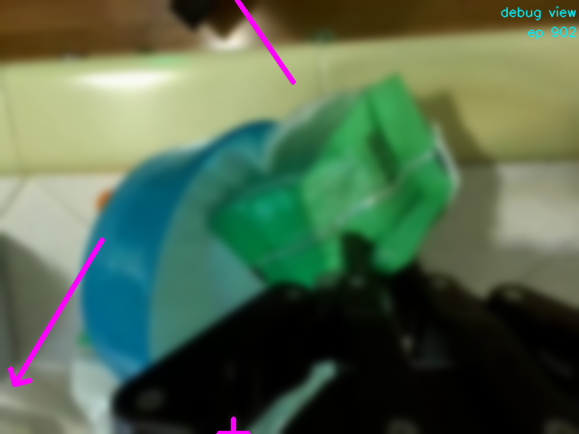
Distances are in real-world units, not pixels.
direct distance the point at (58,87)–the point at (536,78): 8.4 in.
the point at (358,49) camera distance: 7.5 in.
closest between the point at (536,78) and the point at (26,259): The point at (536,78).
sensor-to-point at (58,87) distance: 8.3 in.
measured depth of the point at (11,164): 8.9 in.
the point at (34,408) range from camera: 11.1 in.
